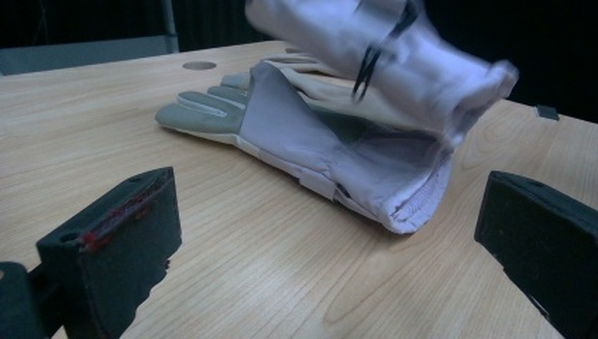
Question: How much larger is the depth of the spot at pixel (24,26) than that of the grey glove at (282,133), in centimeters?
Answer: about 55 cm

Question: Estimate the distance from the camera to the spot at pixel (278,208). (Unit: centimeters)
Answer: about 20 cm

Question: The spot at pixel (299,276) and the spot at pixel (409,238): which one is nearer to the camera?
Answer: the spot at pixel (299,276)

